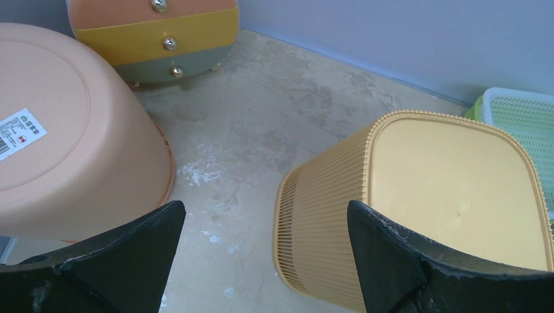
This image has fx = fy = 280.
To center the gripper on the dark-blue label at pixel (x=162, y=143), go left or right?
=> I don't see any dark-blue label in this image.
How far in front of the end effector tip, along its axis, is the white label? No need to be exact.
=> Looking down the gripper's axis, the fingertips are behind the white label by 10 centimeters.
